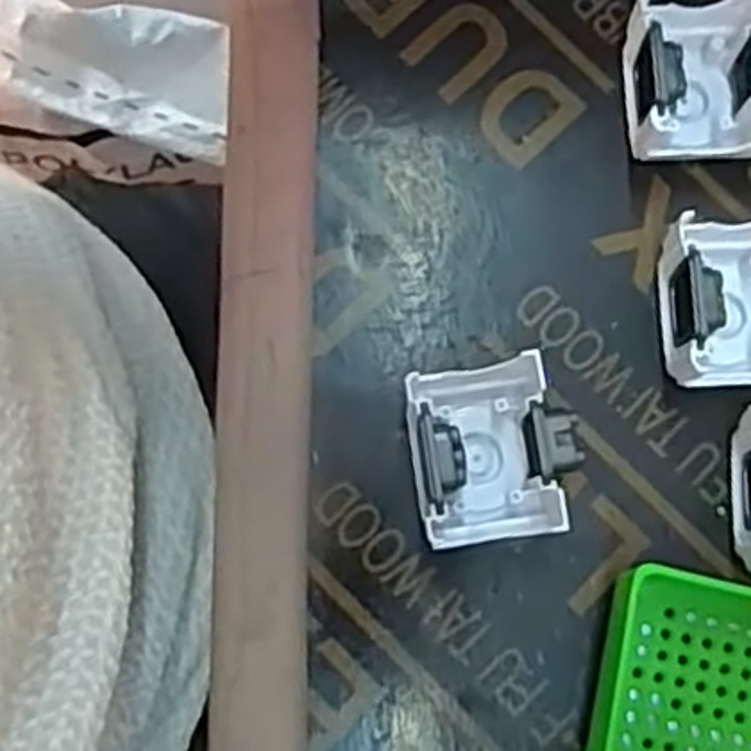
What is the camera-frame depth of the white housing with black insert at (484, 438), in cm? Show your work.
Edges: (519, 352), (548, 534)
True span across the line of sight ≈ 6.0 cm
Apparent span = √((548 - 519)² + (534 - 352)²) = 184 px
Focal length ≈ 1080 px
Depth = focal length × true span / apparent span = 1080 × 6.0 / 184 = 35.2 cm
